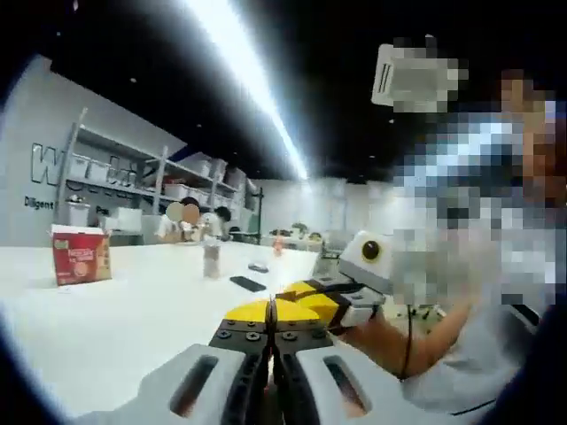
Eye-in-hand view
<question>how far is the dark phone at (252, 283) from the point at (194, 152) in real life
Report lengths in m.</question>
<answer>The segment joining the point at (194, 152) and the dark phone at (252, 283) has a length of 3.97 metres.</answer>
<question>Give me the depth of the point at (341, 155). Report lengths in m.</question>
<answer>The distance between the lens and the point at (341, 155) is 3.79 metres.</answer>
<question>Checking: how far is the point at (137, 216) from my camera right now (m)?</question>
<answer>The image puts the point at (137, 216) at a depth of 2.07 metres.</answer>
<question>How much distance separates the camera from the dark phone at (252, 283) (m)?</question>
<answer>The image puts the dark phone at (252, 283) at a depth of 0.77 metres.</answer>
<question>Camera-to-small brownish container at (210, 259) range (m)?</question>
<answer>In this image, the depth of the small brownish container at (210, 259) is roughly 0.79 metres.</answer>
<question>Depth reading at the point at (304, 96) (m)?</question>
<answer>Along the camera's viewing axis, the point at (304, 96) is 2.09 metres out.</answer>
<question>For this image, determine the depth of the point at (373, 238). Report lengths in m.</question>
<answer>Relative to the camera, the point at (373, 238) sits at a depth of 0.19 metres.</answer>
